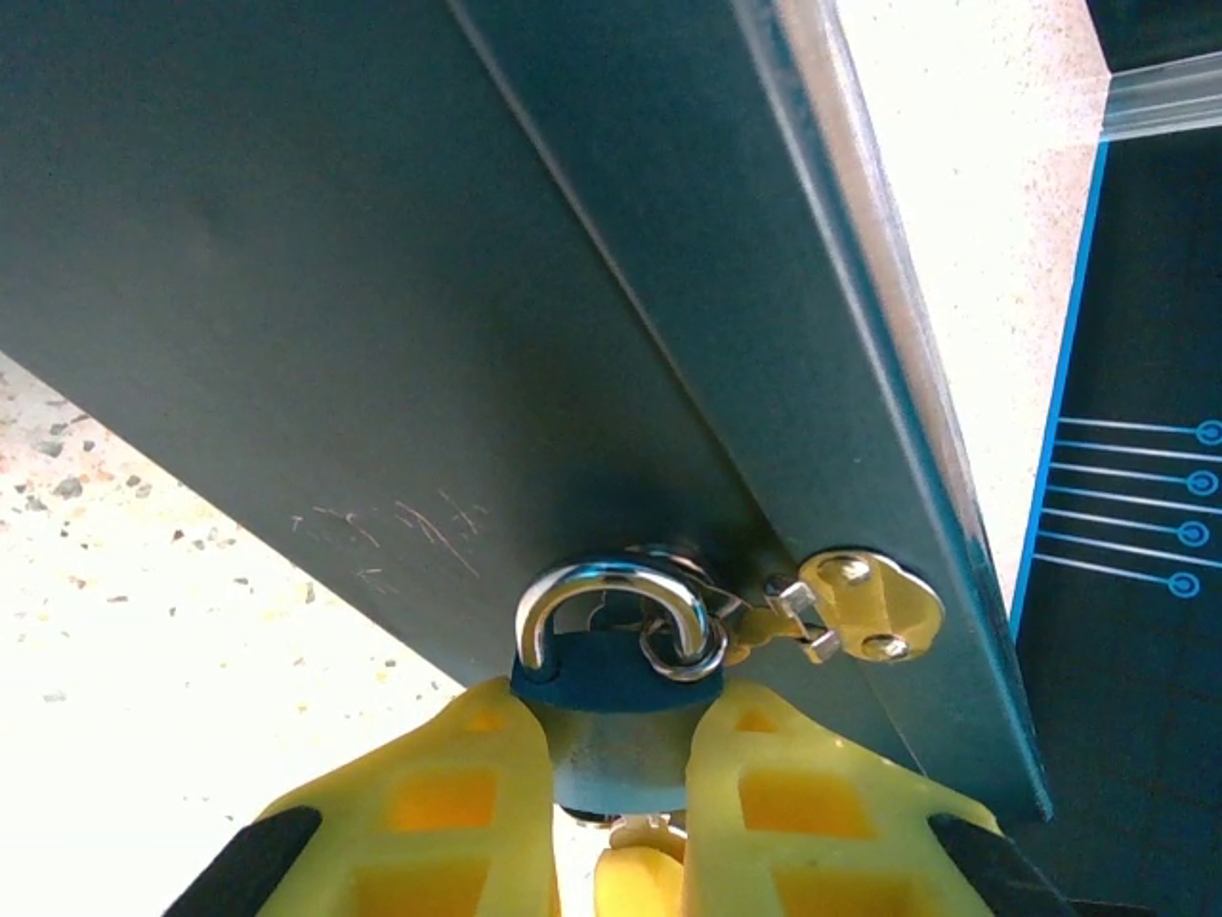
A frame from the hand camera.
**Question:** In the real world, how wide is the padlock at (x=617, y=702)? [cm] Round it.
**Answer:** The padlock at (x=617, y=702): about 2 cm.

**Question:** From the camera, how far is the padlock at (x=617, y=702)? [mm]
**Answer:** About 79 mm from the camera.

